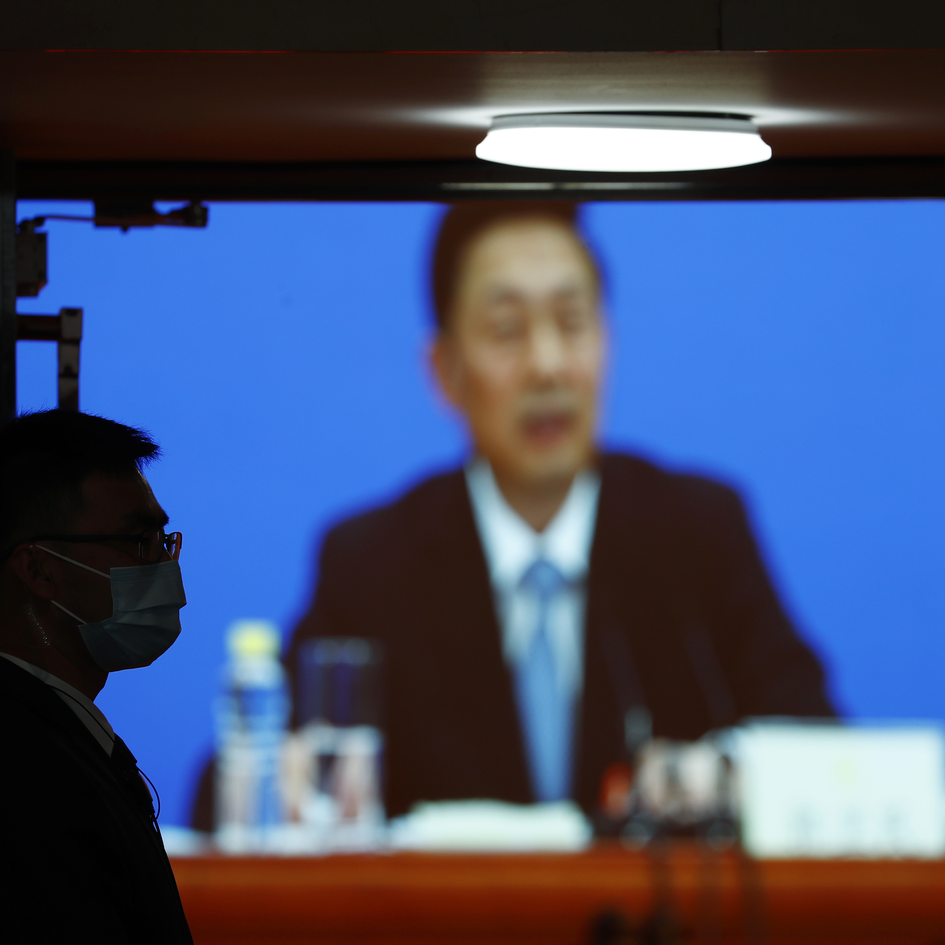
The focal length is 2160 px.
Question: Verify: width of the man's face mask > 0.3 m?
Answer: no

